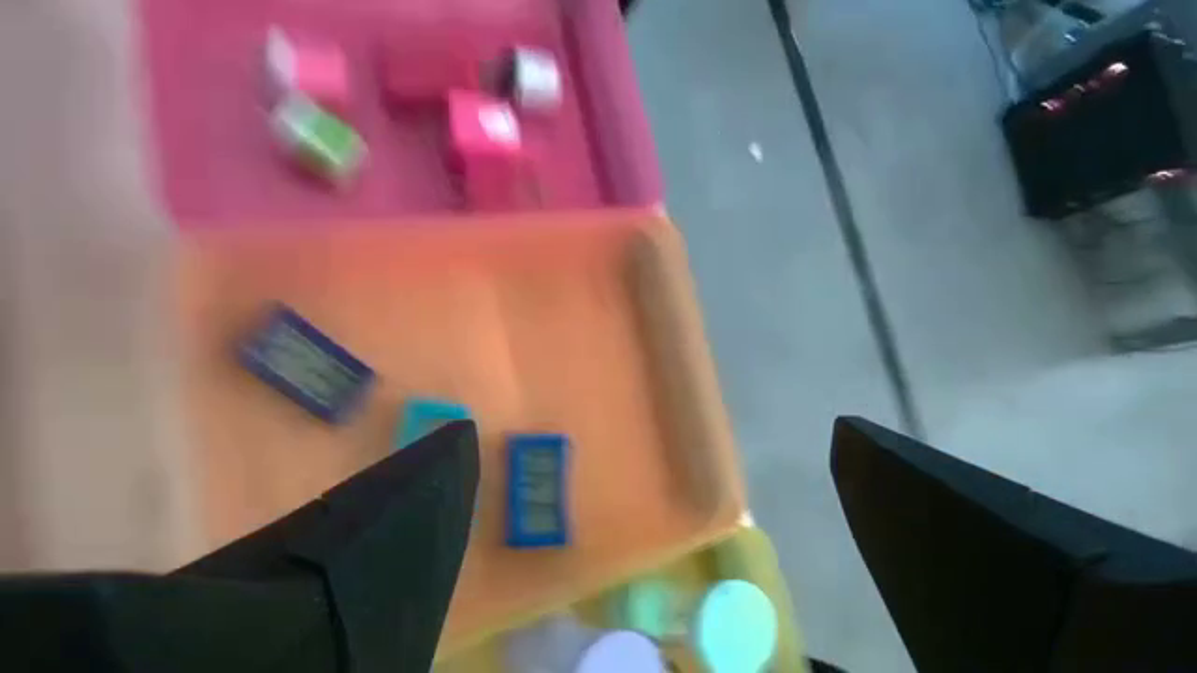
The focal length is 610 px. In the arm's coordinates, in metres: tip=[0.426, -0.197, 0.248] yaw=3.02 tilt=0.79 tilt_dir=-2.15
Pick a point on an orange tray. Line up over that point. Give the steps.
Orange tray: at (520, 316)
Going straight down, the gripper lands at: (439, 507)
Error right in the picture ~ 0.039 m
Error up in the picture ~ 0.115 m
Picture right, in the arm's axes = (cos(yaw), sin(yaw)) = (cos(3.02), sin(3.02)) = (-0.993, 0.121)
Picture up, in the arm's axes = (-sin(yaw), cos(yaw)) = (-0.121, -0.993)
Move = error right * picture right + error up * picture up = 0.039 * (-0.993, 0.121) + 0.115 * (-0.121, -0.993) = (-0.053, -0.109) m
New position = tip + move = (0.426, -0.197) + (-0.053, -0.109) = (0.373, -0.306) m
Length of the move = sqrt((-0.053)**2 + (-0.109)**2) = 0.121 m
Already lined up (within 0.02 m)? 0.121 >= 0.02, so no
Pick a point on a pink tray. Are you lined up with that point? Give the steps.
Pink tray: at (227, 178)
Going straight down, the gripper lands at: (439, 507)
Error right in the picture ~ -0.128 m
Error up in the picture ~ 0.165 m
Picture right, in the arm's axes = (cos(yaw), sin(yaw)) = (cos(3.02), sin(3.02)) = (-0.993, 0.121)
Picture up, in the arm's axes = (-sin(yaw), cos(yaw)) = (-0.121, -0.993)
Move = error right * picture right + error up * picture up = -0.128 * (-0.993, 0.121) + 0.165 * (-0.121, -0.993) = (0.107, -0.179) m
New position = tip + move = (0.426, -0.197) + (0.107, -0.179) = (0.533, -0.376) m
Length of the move = sqrt(0.107**2 + (-0.179)**2) = 0.209 m
Lined up (within 0.02 m)? 0.209 >= 0.02, so no
